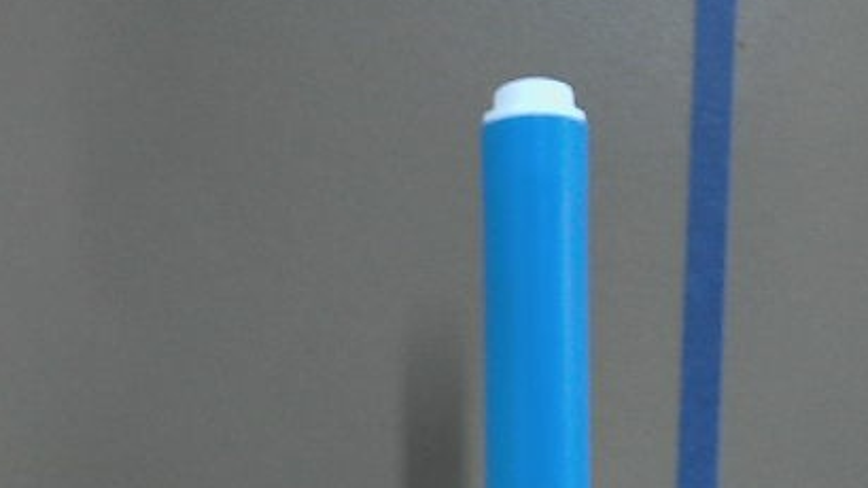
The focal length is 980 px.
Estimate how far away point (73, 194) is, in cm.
25.0
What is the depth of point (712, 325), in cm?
24.4
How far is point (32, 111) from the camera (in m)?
0.250
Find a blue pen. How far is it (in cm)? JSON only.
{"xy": [533, 136], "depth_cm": 15.6}
